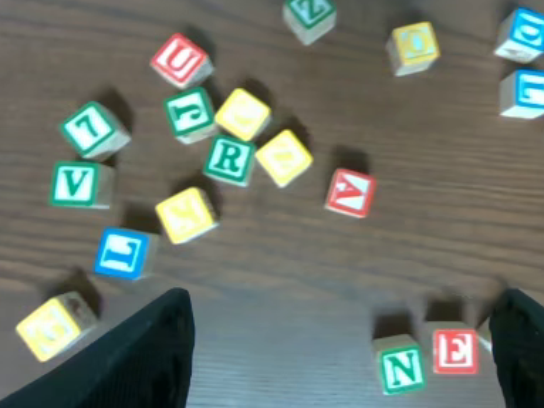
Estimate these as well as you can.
Operator: If a curtain were drawn across the photo starting from the left edge, would the red-rimmed cube located at (181, 61) be hidden before the centre is?
Robot: yes
Operator: Which side of the red-rimmed cube located at (181, 61) is the midpoint between the red-rimmed cube located at (181, 61) and the block located at (60, 321), left or right?
Robot: left
Operator: Cropping in from just one edge, from which edge, top or bottom, would the red-rimmed cube located at (181, 61) survive longer than the block located at (60, 321)?
Robot: bottom
